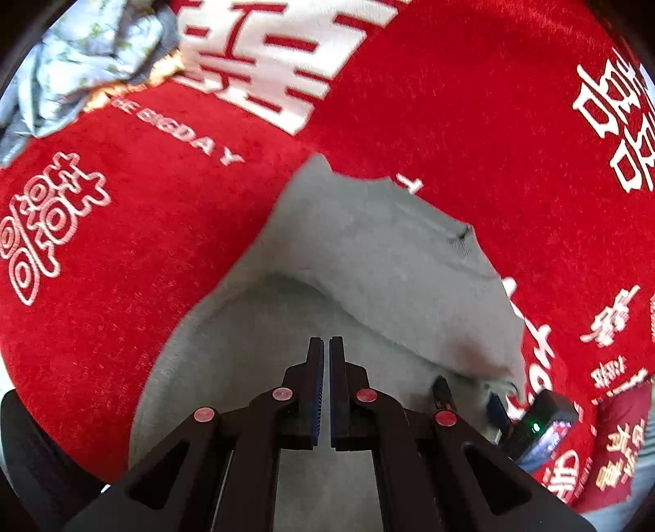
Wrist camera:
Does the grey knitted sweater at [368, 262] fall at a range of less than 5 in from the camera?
Nope.
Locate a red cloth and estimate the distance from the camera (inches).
[450, 102], 10 in
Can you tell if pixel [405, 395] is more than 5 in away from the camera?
Yep.
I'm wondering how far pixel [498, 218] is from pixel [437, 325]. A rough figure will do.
8 in.
